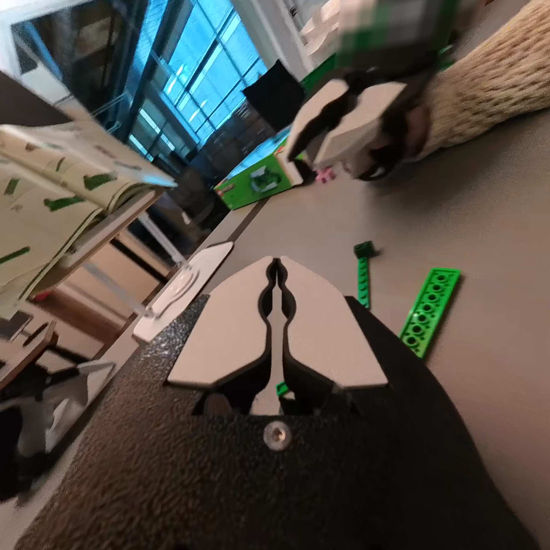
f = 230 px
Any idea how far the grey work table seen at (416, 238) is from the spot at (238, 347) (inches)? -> Approx. 7.1 inches
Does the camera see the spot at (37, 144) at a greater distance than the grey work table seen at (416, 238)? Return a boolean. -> True
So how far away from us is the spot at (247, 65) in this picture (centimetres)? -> Approx. 406.4 centimetres
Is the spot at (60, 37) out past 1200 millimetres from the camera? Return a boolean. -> True
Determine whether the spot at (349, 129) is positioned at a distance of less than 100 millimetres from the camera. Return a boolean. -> False
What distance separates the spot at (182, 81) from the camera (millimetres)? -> Approx. 4718 millimetres
